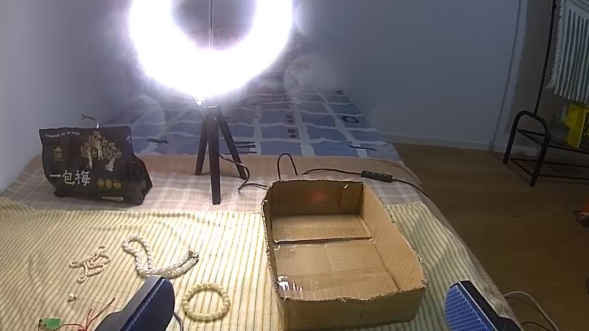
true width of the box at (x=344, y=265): 189 mm
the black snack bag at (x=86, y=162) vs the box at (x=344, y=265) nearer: the box
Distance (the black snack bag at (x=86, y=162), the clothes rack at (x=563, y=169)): 2637 mm
